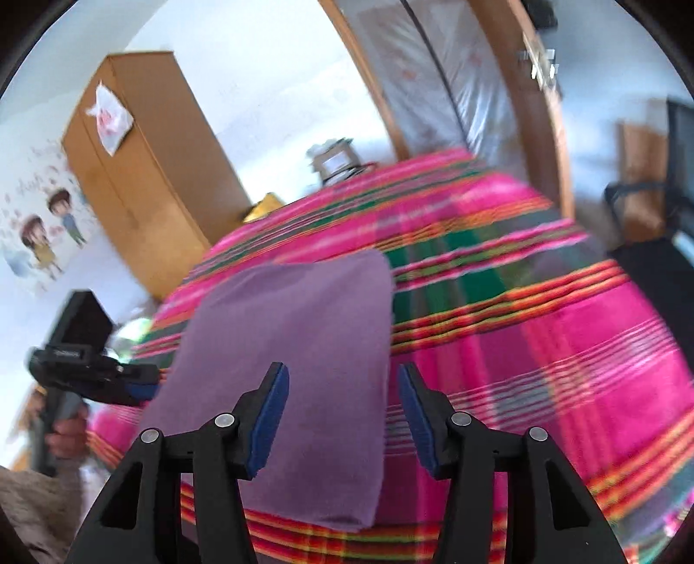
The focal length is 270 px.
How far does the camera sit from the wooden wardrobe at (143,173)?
Estimated at 94.3 centimeters.
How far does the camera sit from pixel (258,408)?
Estimated at 8.6 centimeters.
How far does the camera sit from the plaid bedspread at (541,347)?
Estimated at 13.2 centimeters.
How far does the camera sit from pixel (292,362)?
Estimated at 19.1 centimeters.
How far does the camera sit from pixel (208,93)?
Estimated at 111.6 centimeters.
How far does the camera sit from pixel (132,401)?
Estimated at 23.3 centimeters.
